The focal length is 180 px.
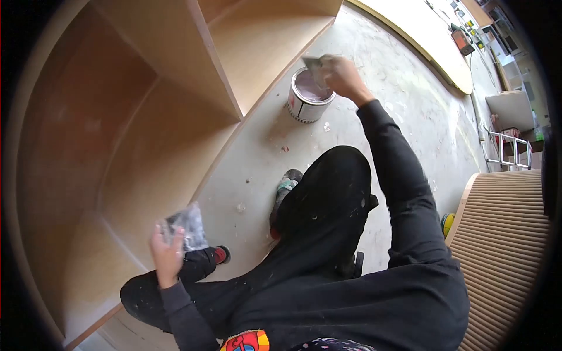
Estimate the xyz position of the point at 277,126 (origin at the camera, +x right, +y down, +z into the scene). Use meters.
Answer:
(-0.010, -0.202, 0.744)

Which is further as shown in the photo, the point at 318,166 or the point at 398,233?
the point at 318,166

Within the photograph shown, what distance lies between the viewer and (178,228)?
0.319 metres

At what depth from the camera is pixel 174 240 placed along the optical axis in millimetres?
301

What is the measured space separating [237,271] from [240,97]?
56.50 inches

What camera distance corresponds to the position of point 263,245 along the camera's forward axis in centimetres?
72.0

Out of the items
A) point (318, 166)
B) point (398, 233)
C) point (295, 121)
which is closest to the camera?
point (398, 233)

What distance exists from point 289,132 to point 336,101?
265 mm

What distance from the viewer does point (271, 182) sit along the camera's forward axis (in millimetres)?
735

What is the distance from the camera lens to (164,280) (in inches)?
10.52

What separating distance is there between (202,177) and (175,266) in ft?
1.384

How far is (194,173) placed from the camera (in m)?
0.654

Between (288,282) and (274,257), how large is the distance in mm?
91

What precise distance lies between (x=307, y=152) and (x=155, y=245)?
637 mm

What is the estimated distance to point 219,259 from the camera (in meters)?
0.658

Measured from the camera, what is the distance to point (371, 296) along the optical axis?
17.7 cm

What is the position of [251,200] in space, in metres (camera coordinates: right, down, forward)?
(-0.114, 0.106, 0.731)

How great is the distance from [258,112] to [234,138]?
0.151 meters

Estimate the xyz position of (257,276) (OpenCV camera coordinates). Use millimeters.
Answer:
(-54, 240, 373)

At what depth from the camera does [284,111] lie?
747mm

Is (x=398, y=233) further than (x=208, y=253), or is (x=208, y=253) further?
(x=208, y=253)

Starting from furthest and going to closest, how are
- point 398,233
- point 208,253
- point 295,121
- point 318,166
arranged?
point 295,121, point 208,253, point 318,166, point 398,233
